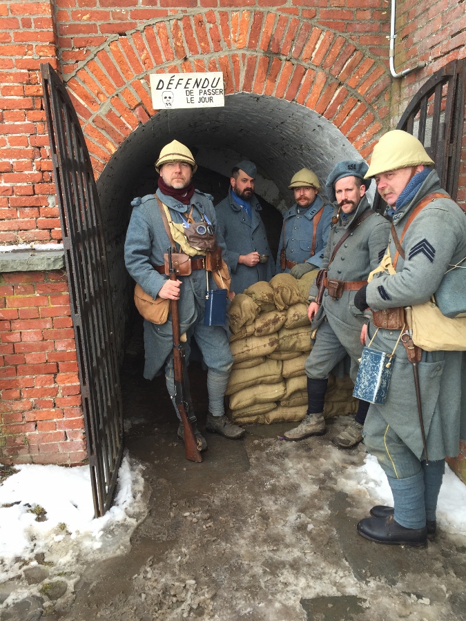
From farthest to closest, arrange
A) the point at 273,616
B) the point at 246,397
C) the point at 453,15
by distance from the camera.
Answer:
the point at 246,397
the point at 453,15
the point at 273,616

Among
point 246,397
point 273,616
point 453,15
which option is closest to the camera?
point 273,616

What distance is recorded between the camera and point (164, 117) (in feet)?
13.4

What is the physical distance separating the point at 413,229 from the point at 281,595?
1.93 m

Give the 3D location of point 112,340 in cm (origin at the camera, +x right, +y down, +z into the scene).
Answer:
(-91, 23, 347)

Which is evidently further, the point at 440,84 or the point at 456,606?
the point at 440,84

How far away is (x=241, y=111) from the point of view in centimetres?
446

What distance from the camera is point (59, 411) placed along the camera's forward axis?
134 inches

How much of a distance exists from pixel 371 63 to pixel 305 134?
90cm

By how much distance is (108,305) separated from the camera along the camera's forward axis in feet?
11.3

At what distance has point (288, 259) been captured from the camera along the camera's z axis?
4.55 meters

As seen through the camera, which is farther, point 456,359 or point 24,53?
point 24,53

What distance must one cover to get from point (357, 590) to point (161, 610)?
0.97 metres

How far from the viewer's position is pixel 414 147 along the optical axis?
227 centimetres

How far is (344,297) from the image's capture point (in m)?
3.42

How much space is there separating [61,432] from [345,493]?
2.09 meters

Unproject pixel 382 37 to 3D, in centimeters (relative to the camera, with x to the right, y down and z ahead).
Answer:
(116, -213, 359)

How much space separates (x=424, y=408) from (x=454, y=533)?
0.91 m

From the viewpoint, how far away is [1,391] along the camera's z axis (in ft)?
10.9

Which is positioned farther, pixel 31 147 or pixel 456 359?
pixel 31 147

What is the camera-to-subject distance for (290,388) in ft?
13.2

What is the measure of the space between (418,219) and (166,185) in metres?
1.90

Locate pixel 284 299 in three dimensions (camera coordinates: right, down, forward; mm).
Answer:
(445, -98, 3955)
